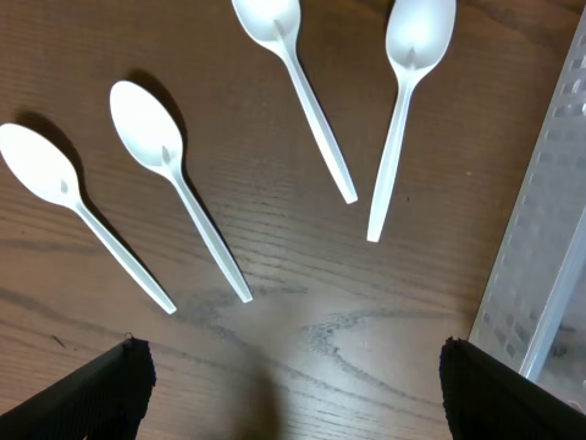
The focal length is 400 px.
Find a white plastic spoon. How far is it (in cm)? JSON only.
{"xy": [42, 169], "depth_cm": 26.8}
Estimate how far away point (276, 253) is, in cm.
27.9
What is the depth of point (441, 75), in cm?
24.4
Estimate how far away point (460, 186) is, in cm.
25.9
